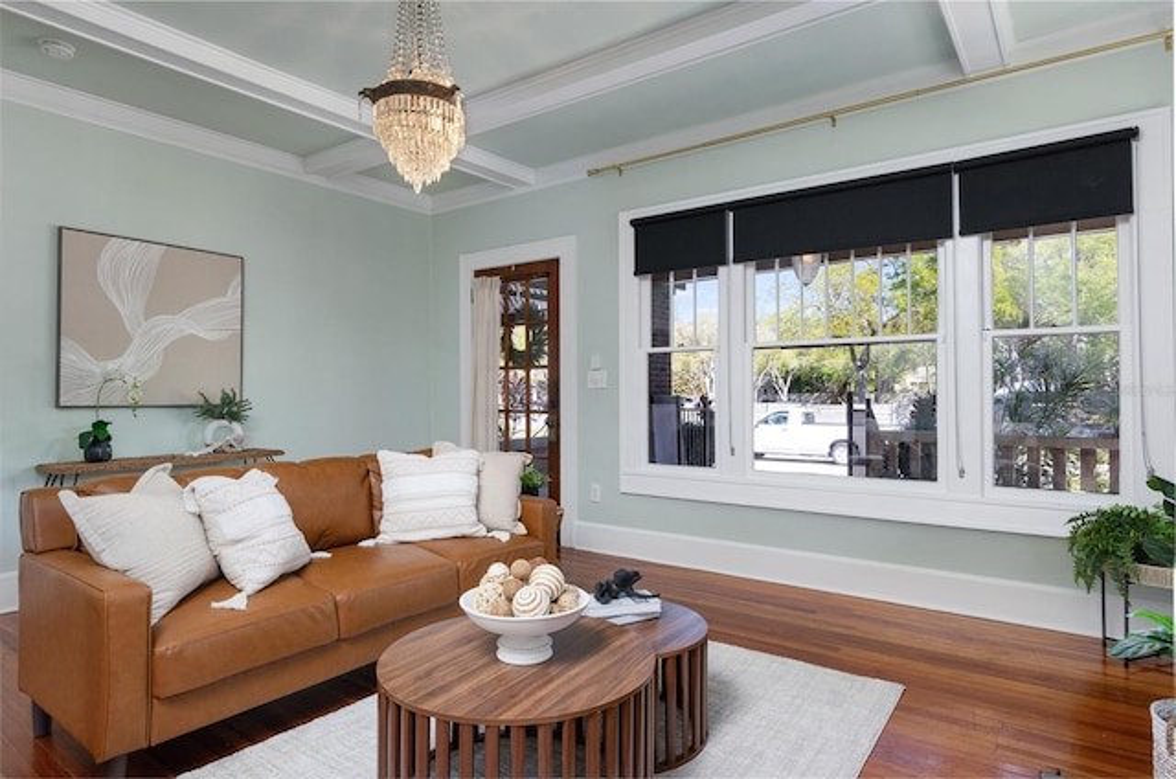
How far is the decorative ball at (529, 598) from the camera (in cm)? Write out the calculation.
Edge pixels: (511, 600), (551, 600)
Real size ≈ 10.3 cm
Size in pixels = 551 - 511 = 40 px
Focal length ≈ 680 px
Distance = focal length · real size / size in pixels = 680 · 10.3 / 40 = 175.1 cm
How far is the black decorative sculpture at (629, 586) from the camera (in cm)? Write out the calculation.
Edge pixels: (595, 600), (658, 594)
Real size ≈ 22.1 cm
Size in pixels = √((658 - 595)² + (600 - 594)²) = 63 px
Distance = focal length · real size / size in pixels = 680 · 22.1 / 63 = 238.5 cm
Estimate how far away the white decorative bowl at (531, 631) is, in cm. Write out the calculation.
Edge pixels: (459, 604), (588, 602)
Real size ≈ 34.1 cm
Size in pixels = √((588 - 459)² + (604 - 602)²) = 129 px
Distance = focal length · real size / size in pixels = 680 · 34.1 / 129 = 179.8 cm
